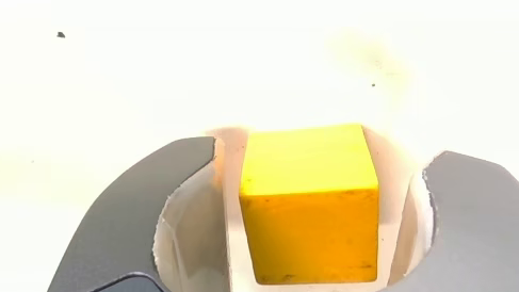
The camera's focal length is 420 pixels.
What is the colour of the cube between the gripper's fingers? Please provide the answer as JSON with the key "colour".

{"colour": "yellow"}

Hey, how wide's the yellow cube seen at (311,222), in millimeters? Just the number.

38

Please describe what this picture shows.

The picture shows a block positioned between the two grey fingers of a gripper, against a bright, nearly white surface with a few small dark specks.

